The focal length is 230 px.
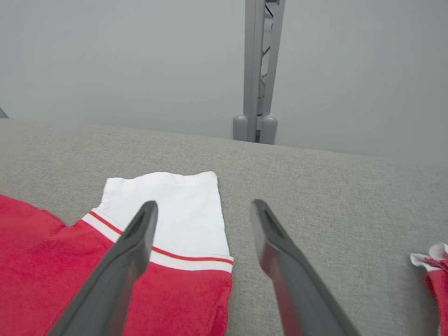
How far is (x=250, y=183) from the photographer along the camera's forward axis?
27.8 cm

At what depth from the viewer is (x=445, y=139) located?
1.633 feet

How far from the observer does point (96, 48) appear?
0.523 m

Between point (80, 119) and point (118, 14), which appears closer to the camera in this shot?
point (118, 14)

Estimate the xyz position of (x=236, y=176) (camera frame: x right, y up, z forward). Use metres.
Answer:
(0.015, -0.011, 0.285)

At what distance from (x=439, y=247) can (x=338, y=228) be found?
0.253 feet

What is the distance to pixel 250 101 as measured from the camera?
0.551m

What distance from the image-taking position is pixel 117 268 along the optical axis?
0.067 metres

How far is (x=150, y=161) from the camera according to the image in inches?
12.12

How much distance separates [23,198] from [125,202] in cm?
14.8

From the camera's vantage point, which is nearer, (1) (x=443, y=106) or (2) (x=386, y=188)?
(2) (x=386, y=188)

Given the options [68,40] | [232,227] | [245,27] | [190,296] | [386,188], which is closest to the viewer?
[190,296]

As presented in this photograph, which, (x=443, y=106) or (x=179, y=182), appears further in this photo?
(x=443, y=106)

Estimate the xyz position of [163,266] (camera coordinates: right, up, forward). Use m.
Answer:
(-0.054, -0.088, 0.200)

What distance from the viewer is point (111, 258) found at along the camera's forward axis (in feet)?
0.226

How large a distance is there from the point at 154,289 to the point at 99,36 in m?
0.562

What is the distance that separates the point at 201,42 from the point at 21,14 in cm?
45.7

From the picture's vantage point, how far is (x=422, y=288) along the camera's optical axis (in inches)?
7.77

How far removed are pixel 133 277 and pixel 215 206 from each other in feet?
0.578

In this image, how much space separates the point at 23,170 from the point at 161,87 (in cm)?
36.3

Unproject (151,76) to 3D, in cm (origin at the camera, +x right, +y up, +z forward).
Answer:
(-18.0, 22.5, 55.3)

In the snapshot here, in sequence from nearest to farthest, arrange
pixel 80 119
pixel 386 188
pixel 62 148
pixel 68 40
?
pixel 386 188
pixel 62 148
pixel 68 40
pixel 80 119

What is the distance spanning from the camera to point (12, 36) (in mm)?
536
